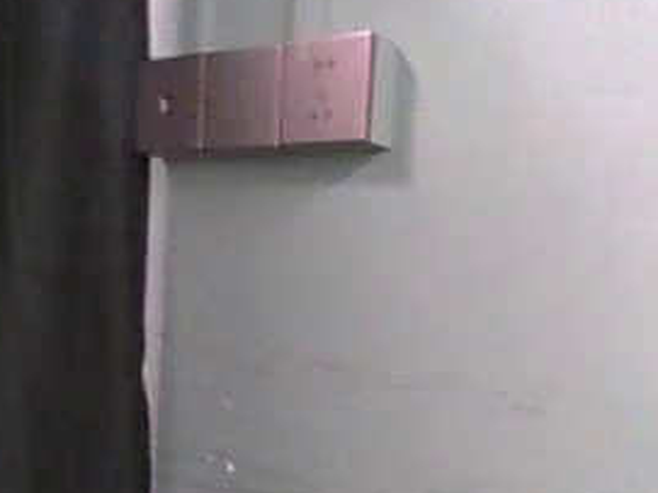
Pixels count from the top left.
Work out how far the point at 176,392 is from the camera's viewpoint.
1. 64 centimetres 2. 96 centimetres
2. 96 centimetres
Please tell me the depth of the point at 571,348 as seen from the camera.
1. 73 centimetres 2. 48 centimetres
1. 73 centimetres
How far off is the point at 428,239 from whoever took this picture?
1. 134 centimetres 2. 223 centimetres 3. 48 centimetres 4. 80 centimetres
4. 80 centimetres
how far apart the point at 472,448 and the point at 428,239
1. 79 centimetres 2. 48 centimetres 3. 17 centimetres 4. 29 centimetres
3. 17 centimetres
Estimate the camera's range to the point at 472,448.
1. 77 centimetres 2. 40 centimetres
1. 77 centimetres
